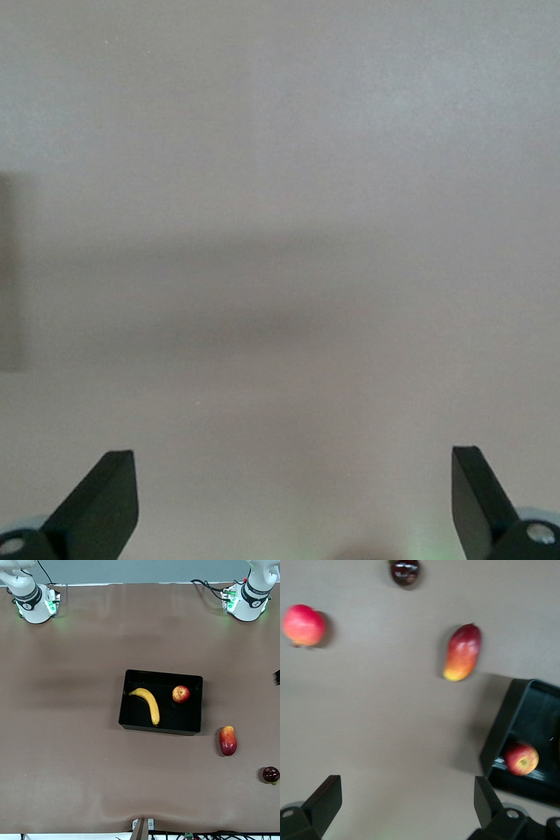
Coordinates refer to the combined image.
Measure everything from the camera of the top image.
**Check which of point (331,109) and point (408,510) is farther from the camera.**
Point (408,510) is the more distant one.

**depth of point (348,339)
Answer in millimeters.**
It's 660 mm away.

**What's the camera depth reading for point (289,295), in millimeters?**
Roughly 658 mm.

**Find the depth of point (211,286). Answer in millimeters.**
Around 669 mm.

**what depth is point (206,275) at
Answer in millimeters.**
Roughly 666 mm.

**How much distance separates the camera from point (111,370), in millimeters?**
Its depth is about 719 mm.

